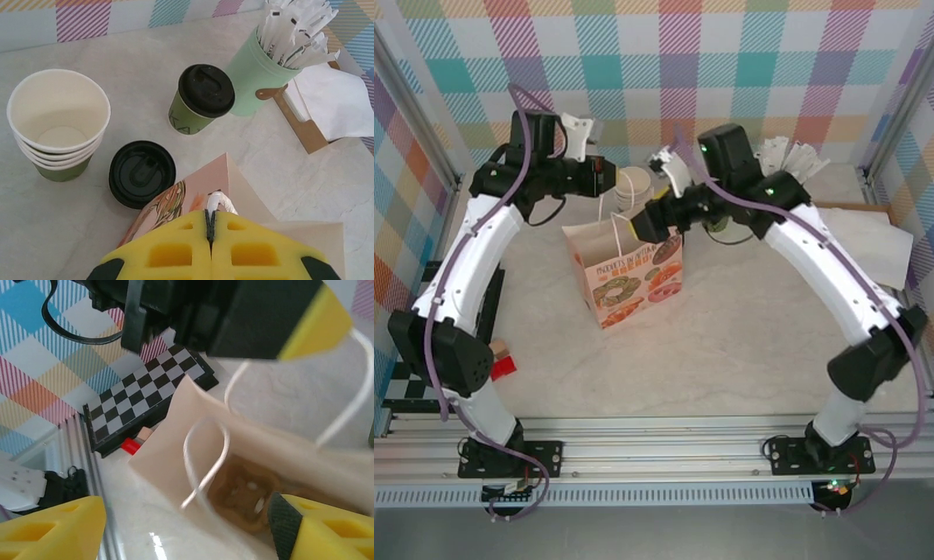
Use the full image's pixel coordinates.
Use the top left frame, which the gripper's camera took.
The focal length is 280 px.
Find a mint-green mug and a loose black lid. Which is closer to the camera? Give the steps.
Mint-green mug: at (259, 79), depth ≈ 46.8 cm
Loose black lid: at (143, 173), depth ≈ 39.1 cm
Depths: 39.1 < 46.8
Closer: loose black lid
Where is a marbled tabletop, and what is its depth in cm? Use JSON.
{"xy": [128, 57], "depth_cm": 51.6}
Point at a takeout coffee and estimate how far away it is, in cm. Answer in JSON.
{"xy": [202, 99], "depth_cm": 38.7}
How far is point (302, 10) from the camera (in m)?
0.37
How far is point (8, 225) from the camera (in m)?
0.33
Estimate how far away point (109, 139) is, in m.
0.43
